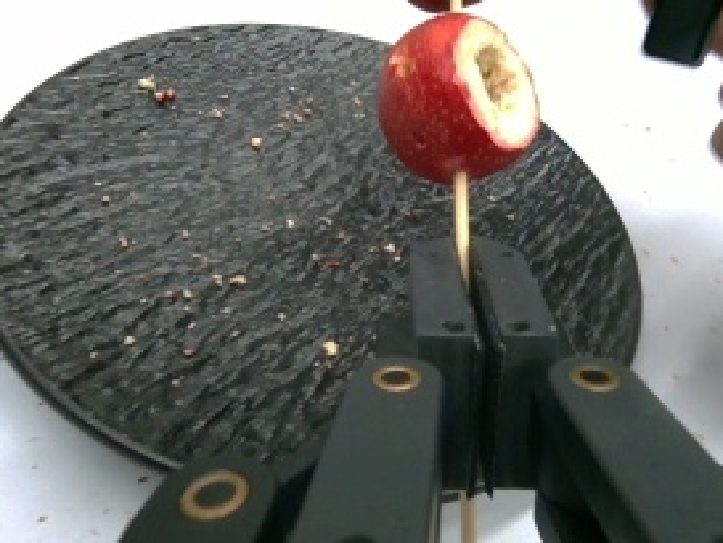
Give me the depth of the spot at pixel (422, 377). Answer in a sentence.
The distance from the camera to the spot at pixel (422, 377) is 7.2 centimeters.
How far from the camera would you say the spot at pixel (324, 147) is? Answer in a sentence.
The camera's distance to the spot at pixel (324, 147) comes out to 22.4 centimeters.
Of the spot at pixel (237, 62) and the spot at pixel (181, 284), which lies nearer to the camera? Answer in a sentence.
Of the spot at pixel (237, 62) and the spot at pixel (181, 284), nearest the camera position is the spot at pixel (181, 284).
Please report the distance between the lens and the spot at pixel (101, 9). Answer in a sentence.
The camera's distance to the spot at pixel (101, 9) comes out to 27.3 centimeters.
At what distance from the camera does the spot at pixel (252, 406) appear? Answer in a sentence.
Along the camera's viewing axis, the spot at pixel (252, 406) is 14.1 centimeters out.
